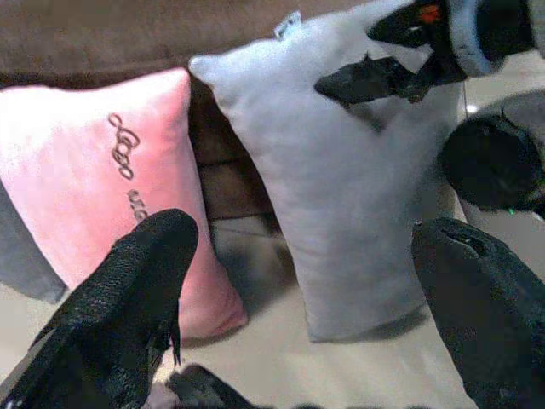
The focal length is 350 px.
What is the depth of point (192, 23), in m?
0.344
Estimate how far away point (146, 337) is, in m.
0.070
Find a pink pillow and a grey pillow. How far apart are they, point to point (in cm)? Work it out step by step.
Pink pillow: pixel (94, 161), depth ≈ 33.4 cm
Grey pillow: pixel (349, 176), depth ≈ 32.6 cm
Offset across the image ≈ 24.5 cm
Depth offset = 33.4 − 32.6 = 0.8 cm
Total distance = √(offset across the image² + depth offset²) = √(24.5² + 0.8²) = 24.5 cm
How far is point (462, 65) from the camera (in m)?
0.222
